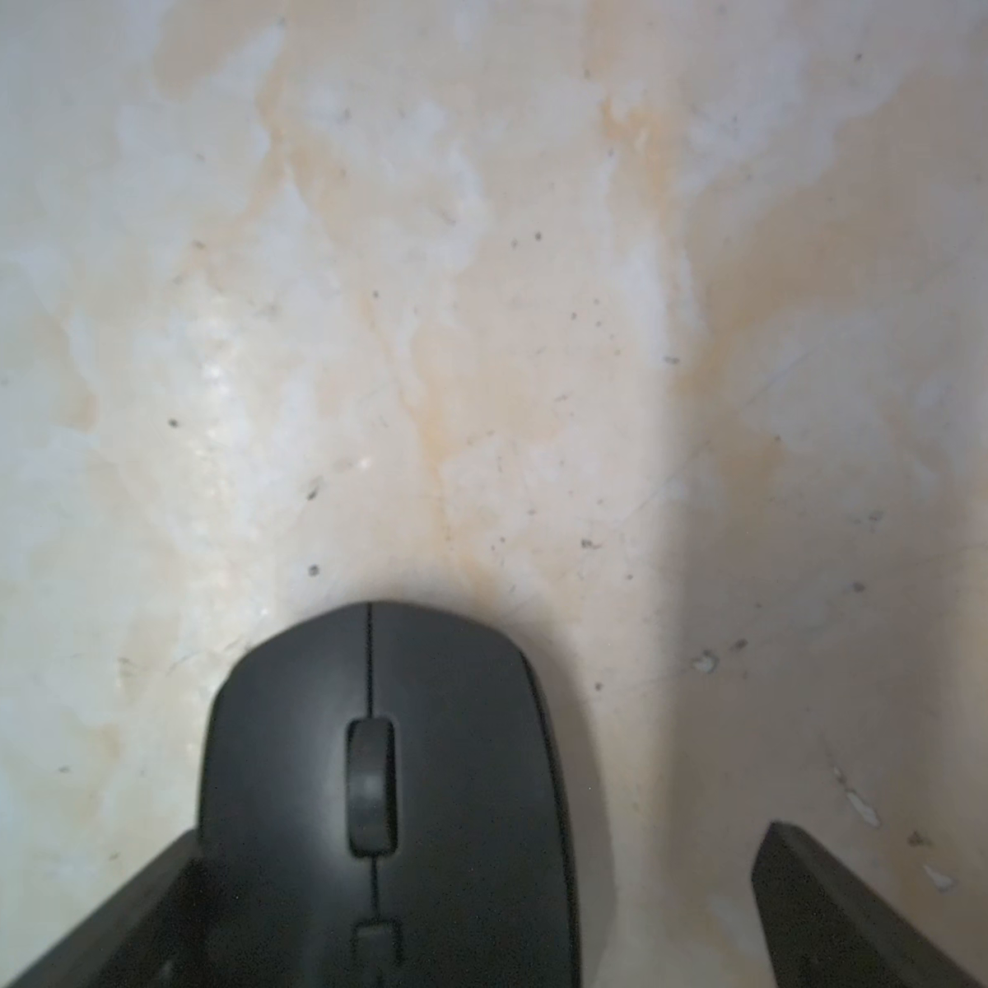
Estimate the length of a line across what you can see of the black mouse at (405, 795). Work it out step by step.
Real size ≈ 5.3 cm
Edges: (200, 798), (562, 793)
Size in the image = √((562 − 200)² + (798 − 793)²) = 362 px
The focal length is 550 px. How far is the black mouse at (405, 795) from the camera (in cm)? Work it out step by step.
Depth = focal length × real size / size in the image = 550 × 5.3 / 362 = 8.1 cm
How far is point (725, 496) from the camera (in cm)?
9.8
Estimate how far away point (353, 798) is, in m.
0.076
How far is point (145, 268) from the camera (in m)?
0.092
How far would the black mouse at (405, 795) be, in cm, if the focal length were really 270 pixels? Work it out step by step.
Depth = focal length × real size / size in the image = 270 × 5.3 / 362 = 4.0 cm
